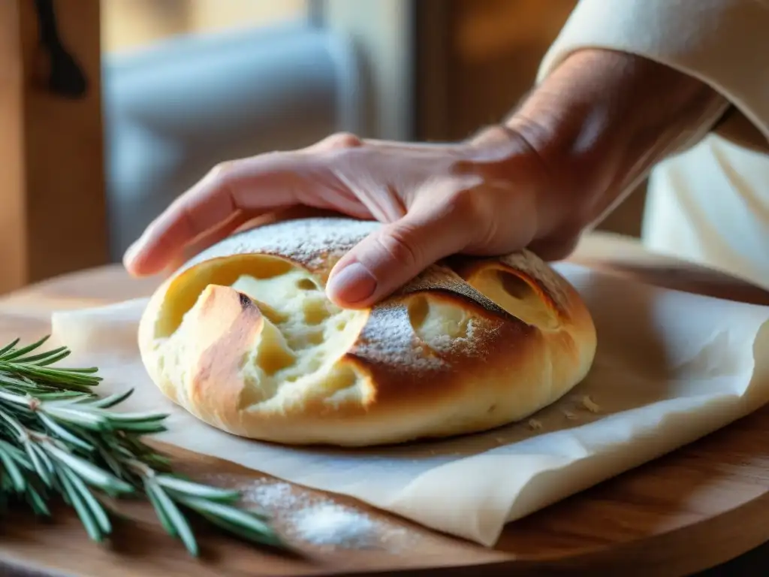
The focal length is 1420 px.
Along the viewing direction, how far away is the focaccia dough at [369, 356], in cm?
Approximately 52.7cm.
What is the longest dimension of the focaccia dough at [369, 356], in cm?
Best guess, 17.5cm.
